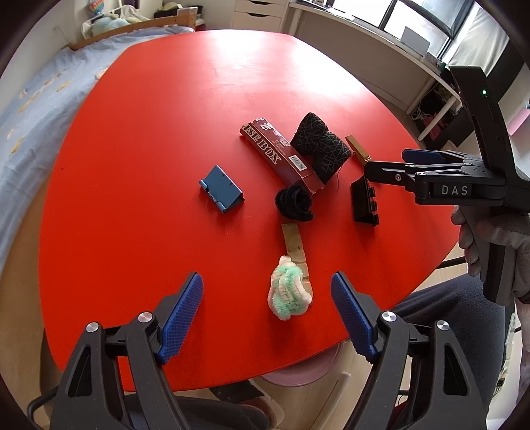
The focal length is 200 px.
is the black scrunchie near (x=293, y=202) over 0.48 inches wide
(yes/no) Yes
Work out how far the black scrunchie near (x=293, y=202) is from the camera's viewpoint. 5.3 inches
